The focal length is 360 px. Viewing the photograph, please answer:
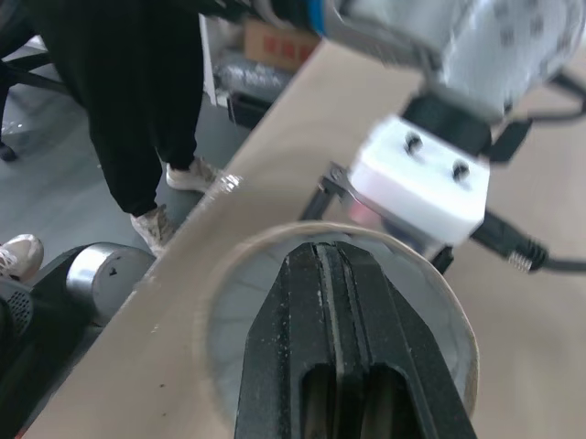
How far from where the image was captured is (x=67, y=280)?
36.8 cm

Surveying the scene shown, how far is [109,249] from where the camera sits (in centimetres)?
38.3

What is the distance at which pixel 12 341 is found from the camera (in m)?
0.291

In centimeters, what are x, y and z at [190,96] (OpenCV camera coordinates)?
(-27.1, -32.1, 92.8)

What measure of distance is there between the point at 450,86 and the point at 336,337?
0.146m

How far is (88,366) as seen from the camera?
21.3 cm

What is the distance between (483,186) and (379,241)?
39 millimetres

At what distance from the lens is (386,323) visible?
62 millimetres

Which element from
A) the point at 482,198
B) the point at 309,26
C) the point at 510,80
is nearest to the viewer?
the point at 482,198

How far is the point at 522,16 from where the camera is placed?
14.5 centimetres

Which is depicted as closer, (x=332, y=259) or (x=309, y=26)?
(x=332, y=259)

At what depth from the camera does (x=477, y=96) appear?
15.9cm

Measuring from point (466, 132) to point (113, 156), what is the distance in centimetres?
87.4

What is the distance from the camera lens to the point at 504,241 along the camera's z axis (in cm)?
12.3

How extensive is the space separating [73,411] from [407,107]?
24.6cm

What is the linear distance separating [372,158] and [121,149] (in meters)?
0.868

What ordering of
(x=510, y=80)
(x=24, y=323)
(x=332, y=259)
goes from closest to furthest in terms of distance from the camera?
(x=332, y=259)
(x=510, y=80)
(x=24, y=323)

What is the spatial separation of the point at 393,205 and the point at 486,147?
0.085 meters

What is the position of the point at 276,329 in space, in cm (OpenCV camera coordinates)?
(-0.3, 2.0, 6.4)

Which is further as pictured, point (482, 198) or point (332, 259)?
point (482, 198)

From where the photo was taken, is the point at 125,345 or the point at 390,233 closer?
the point at 390,233

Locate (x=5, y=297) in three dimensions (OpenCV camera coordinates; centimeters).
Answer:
(-25.2, 6.8, 30.8)

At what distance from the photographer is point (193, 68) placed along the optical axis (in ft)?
2.921
